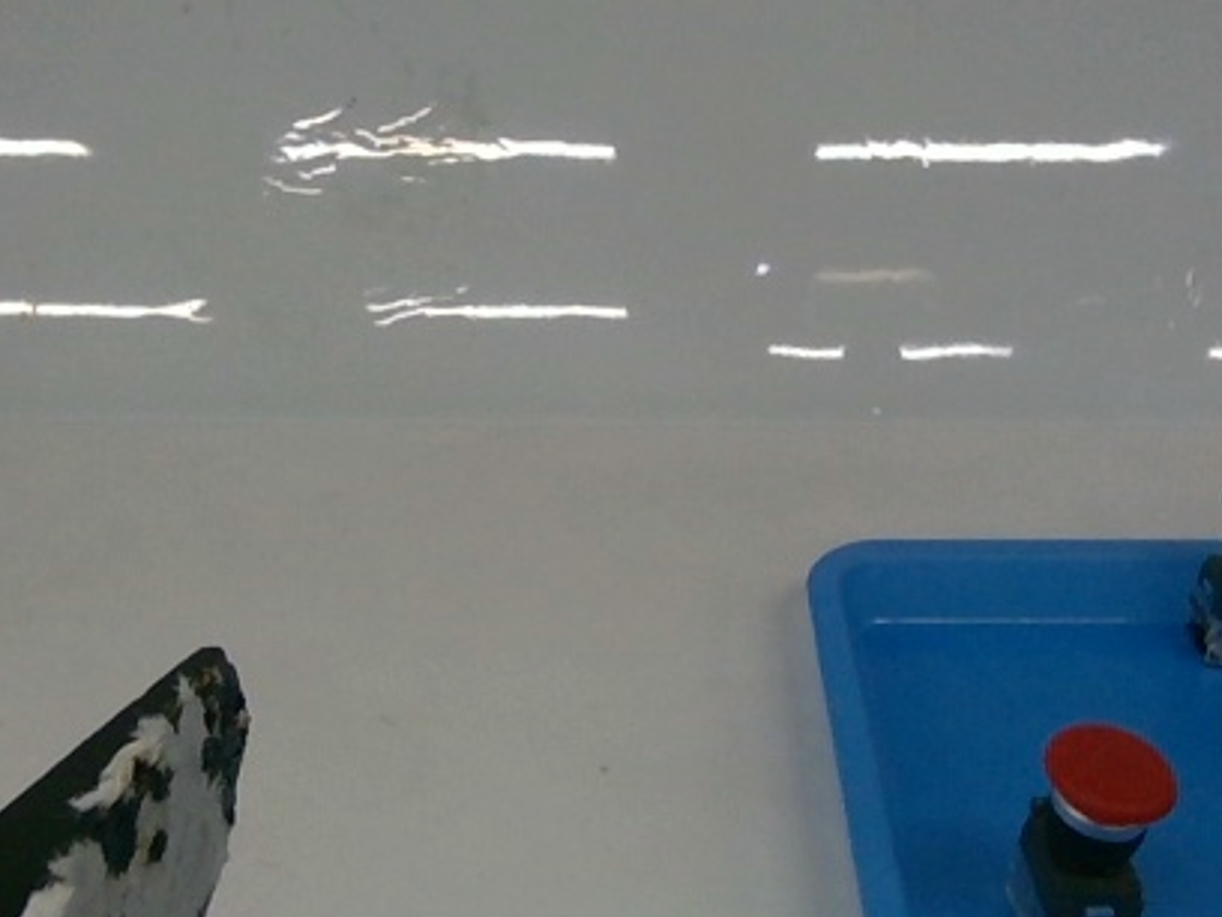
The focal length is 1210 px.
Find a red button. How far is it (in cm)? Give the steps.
Location: (1115, 780)
Endpoints: (1049, 774), (1172, 774)
Span in the image = 1172 − 1049 = 123 px
Real span ≈ 3.7 cm
Distance = focal length × real span / span in the image = 1210 × 3.7 / 123 = 36.4 cm
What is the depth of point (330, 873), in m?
0.430
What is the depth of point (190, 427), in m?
0.717
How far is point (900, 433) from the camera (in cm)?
70.9
